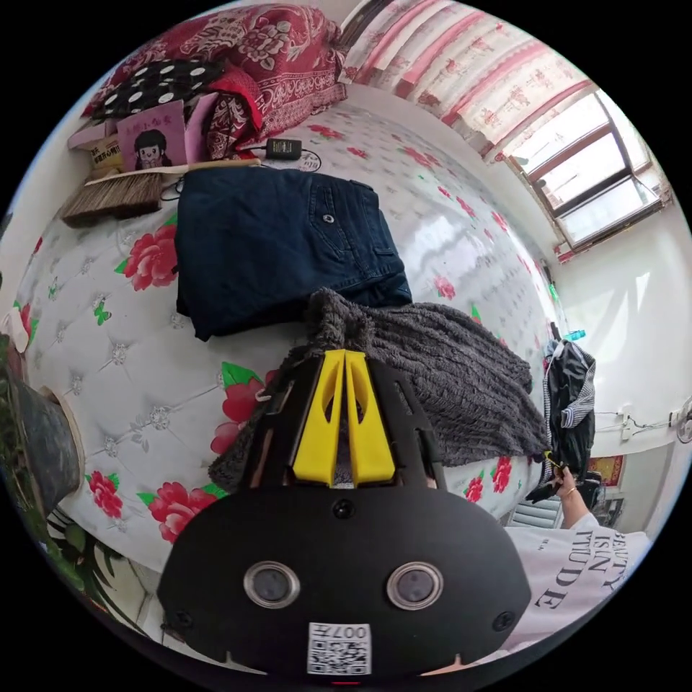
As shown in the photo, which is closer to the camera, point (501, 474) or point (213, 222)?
point (213, 222)

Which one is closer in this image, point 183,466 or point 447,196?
point 183,466

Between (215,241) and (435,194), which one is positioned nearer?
(215,241)

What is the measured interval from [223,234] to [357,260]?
0.711 feet

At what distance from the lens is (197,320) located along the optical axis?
22.4 centimetres

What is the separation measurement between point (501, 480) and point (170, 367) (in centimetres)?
92.7

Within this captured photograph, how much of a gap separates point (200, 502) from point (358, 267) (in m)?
0.463

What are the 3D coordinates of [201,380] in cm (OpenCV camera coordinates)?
(-22.0, 4.4, 25.4)

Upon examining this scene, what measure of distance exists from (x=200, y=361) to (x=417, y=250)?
59.8cm

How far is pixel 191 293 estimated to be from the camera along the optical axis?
0.700 feet

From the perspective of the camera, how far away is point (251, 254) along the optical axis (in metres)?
0.240

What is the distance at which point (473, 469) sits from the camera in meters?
0.436

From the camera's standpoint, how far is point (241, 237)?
23.4 cm

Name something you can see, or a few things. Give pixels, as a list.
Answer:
- fuzzy dark gray knit pants [447,374]
- white floral quilted bed [130,361]

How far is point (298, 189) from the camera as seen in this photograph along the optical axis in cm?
28.5

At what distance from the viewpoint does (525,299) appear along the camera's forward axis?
89.6 centimetres

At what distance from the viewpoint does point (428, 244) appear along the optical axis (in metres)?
0.569

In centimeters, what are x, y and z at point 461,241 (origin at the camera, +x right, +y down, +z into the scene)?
(47.0, -45.5, 68.8)
